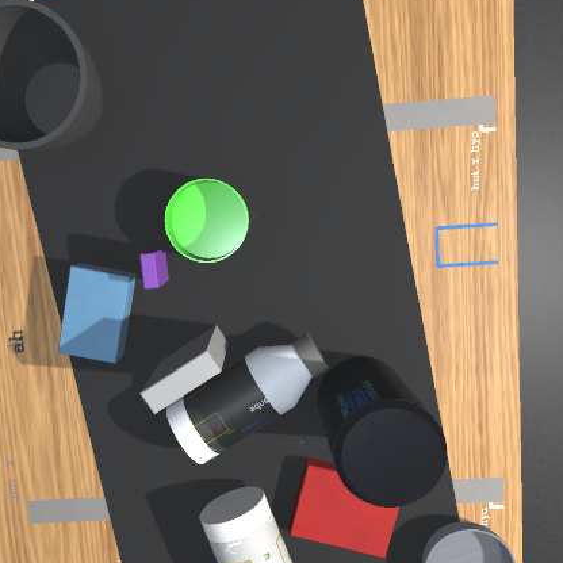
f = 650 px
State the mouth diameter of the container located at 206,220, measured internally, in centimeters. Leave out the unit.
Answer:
5.6
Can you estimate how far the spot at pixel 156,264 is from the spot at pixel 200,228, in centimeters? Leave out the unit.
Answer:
5.4
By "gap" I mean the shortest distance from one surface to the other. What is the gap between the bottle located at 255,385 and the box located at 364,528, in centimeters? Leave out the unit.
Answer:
4.7
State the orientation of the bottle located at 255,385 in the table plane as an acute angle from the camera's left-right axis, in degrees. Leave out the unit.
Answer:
33
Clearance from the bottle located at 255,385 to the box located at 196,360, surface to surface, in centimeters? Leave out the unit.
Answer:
1.2
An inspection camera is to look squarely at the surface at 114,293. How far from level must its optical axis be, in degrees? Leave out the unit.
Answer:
90
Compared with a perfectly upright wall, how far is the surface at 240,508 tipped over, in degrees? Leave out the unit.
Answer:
1
